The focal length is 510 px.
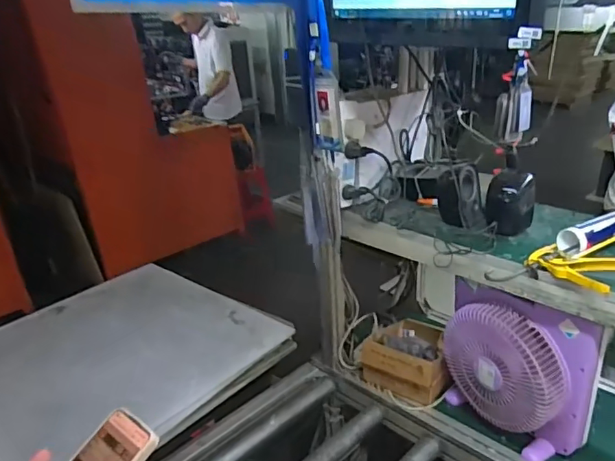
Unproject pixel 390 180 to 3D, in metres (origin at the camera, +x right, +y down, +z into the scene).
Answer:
(0.179, -0.102, 1.071)

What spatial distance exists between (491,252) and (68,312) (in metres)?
0.953

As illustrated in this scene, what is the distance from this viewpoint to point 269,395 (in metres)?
1.201

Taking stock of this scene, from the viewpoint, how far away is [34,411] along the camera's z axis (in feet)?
3.333

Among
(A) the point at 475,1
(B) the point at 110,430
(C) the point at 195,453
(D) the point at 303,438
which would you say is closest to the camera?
(B) the point at 110,430

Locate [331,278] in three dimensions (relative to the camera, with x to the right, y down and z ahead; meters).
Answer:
(0.056, 0.109, 1.118)

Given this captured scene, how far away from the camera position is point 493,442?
0.962m

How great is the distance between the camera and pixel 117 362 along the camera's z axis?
1096mm

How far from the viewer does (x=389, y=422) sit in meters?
1.113

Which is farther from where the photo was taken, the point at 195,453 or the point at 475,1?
the point at 195,453

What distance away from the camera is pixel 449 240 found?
0.922m

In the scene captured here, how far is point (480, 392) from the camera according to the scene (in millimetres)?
947

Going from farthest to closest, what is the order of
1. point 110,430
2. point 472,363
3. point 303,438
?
point 303,438, point 472,363, point 110,430

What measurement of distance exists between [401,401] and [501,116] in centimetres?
85.2

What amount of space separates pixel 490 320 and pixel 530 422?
0.658 ft

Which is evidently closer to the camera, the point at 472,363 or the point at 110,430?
the point at 110,430

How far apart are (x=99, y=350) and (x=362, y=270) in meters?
0.821

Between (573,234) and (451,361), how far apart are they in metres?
0.366

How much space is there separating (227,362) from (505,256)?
63.1 cm

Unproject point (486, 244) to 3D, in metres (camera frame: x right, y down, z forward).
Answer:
(0.329, 0.026, 0.899)

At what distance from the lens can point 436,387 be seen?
3.496 ft

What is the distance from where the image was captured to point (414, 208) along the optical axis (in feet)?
3.380

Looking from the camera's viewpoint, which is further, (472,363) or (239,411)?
(239,411)
